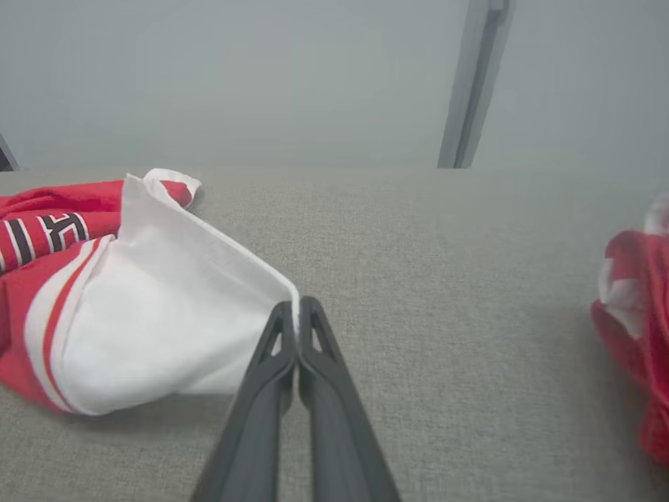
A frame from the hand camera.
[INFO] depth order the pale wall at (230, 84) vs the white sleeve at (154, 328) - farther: pale wall
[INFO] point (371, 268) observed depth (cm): 23.8
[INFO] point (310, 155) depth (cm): 70.1
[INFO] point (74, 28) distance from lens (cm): 58.1
